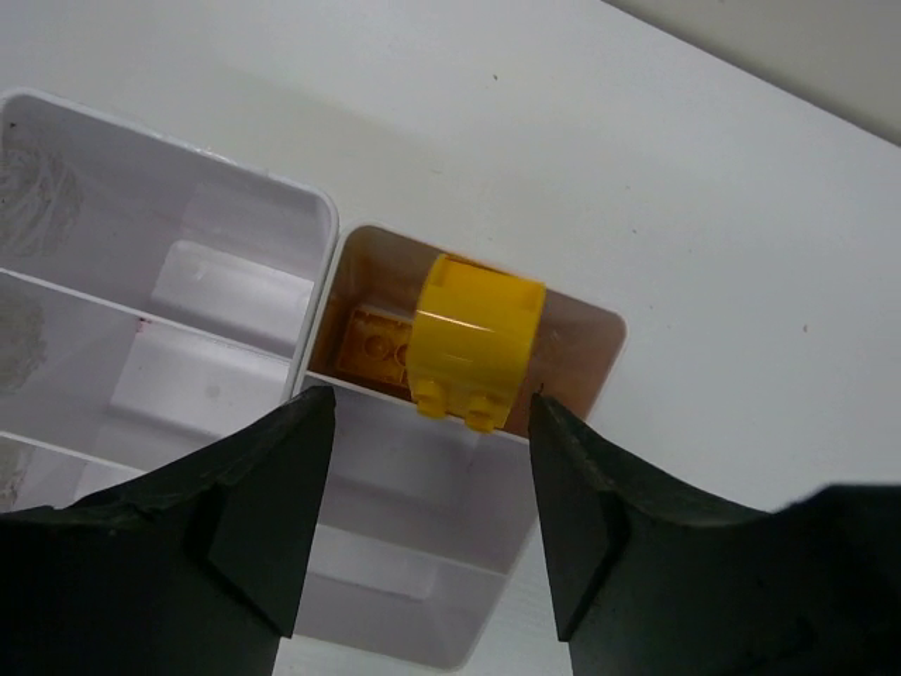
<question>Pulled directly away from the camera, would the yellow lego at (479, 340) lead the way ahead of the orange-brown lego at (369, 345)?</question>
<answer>no</answer>
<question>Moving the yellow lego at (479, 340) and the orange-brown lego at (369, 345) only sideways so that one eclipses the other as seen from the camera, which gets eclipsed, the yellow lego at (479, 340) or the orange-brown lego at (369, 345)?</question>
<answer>the orange-brown lego</answer>
